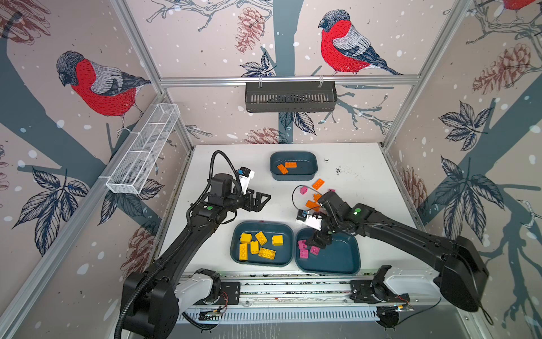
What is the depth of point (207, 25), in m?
0.824
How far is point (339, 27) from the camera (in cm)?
83.6
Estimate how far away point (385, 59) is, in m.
0.919
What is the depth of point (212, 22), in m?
0.818
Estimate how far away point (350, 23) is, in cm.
82.3
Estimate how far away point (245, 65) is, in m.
0.950
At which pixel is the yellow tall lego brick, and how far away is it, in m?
(254, 245), 0.842 m
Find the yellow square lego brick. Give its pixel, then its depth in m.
(277, 240), 0.850 m
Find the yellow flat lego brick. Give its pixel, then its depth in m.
(260, 236), 0.876 m
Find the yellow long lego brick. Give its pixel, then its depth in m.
(243, 247), 0.851 m
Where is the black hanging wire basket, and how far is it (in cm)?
(271, 97), 110.3 cm
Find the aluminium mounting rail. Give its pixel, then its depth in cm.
(284, 293), 75.4 cm
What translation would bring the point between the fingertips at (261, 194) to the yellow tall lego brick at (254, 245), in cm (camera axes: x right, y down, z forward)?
-3.2, 21.4, 3.7
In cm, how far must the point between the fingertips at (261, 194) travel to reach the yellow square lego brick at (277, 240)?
21.2
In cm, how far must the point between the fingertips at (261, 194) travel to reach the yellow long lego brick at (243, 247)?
24.7
